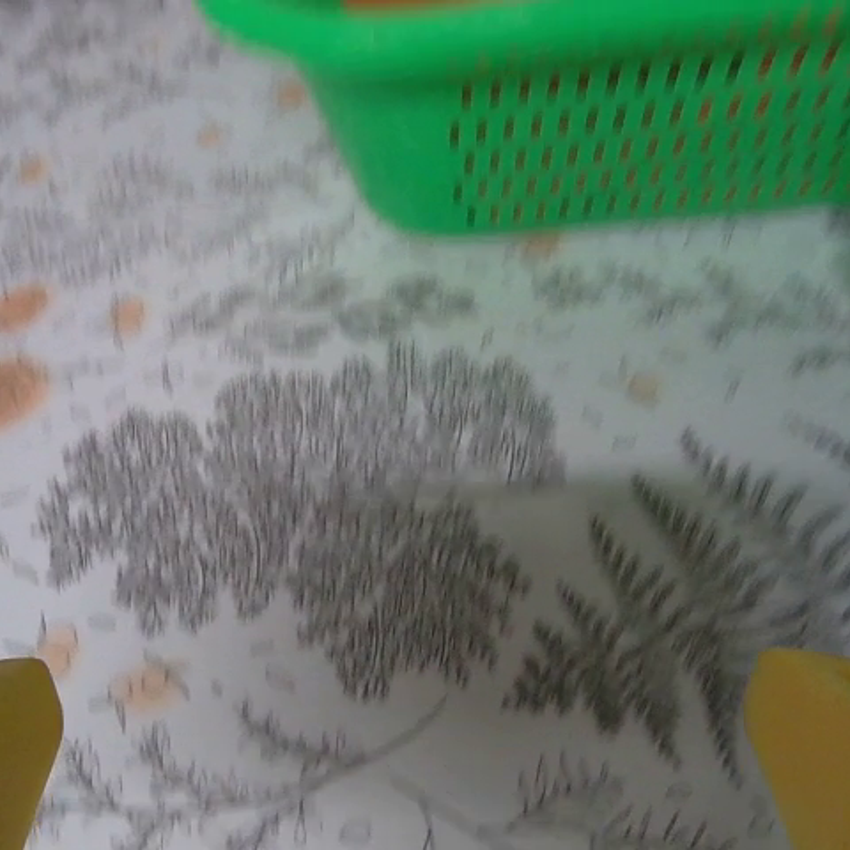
**Question:** Figure out the three-component gripper-frame offset to the green lattice basket at pixel x=620, y=123. No need to be exact. Don't use digits.
**Answer:** right: sixty millimetres / up: sixty-seven millimetres / forward: one hundred thirty millimetres

